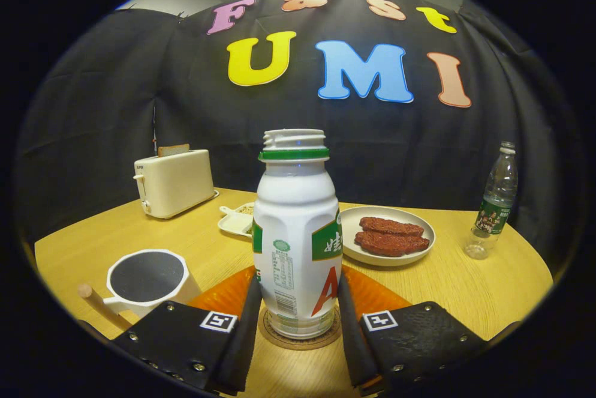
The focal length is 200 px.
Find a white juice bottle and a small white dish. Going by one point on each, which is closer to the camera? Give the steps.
White juice bottle: pixel (297, 230), depth ~ 9.0 cm
Small white dish: pixel (237, 221), depth ~ 42.8 cm
Depths: 9.0 < 42.8
Answer: white juice bottle
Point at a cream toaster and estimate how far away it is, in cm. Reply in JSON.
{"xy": [174, 182], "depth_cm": 46.9}
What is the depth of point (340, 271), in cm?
11.3
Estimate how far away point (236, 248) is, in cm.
33.4
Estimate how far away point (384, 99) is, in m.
0.596
